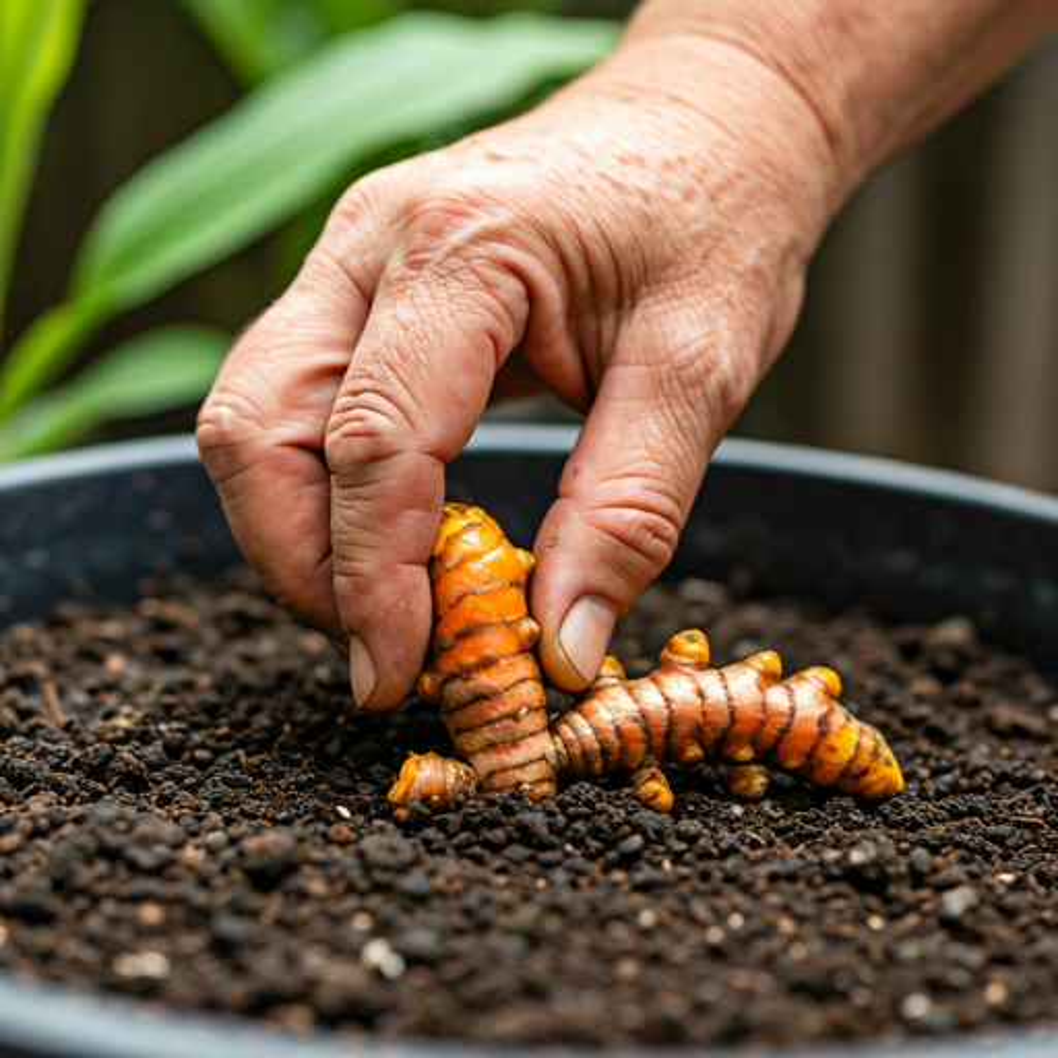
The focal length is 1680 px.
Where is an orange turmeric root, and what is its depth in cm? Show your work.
Location: (612, 703)
Edge pixels: (430, 658), (897, 769)
Apparent span = √((897 - 430)² + (769 - 658)²) = 480 px
True span ≈ 9.5 cm
Depth = focal length × true span / apparent span = 1680 × 9.5 / 480 = 33.2 cm
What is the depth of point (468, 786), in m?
0.325
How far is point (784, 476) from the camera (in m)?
0.458
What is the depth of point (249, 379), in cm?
35.0
